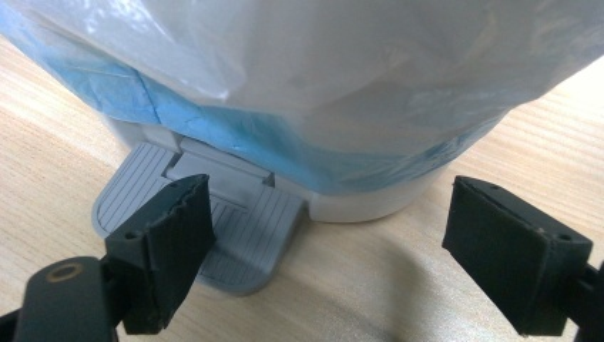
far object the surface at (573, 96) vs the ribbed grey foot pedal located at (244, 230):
The surface at (573, 96)
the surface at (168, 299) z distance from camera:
7 centimeters
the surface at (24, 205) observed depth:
12 centimeters
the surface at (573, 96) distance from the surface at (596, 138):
3 centimeters
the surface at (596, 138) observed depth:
15 centimeters
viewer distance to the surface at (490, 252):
7 centimeters
